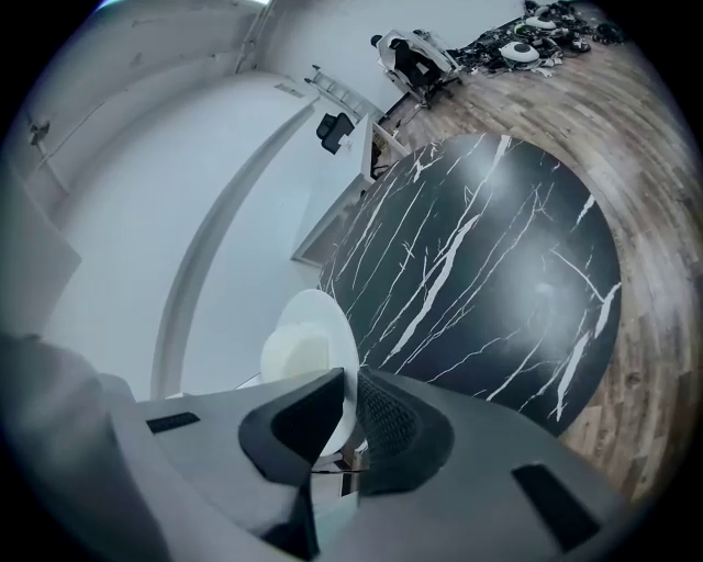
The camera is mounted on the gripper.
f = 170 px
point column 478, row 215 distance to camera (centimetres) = 21.8
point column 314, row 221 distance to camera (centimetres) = 100.8
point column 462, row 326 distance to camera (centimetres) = 20.1
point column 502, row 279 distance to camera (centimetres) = 17.2
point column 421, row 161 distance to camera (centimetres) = 36.8
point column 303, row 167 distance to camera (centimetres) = 168.6
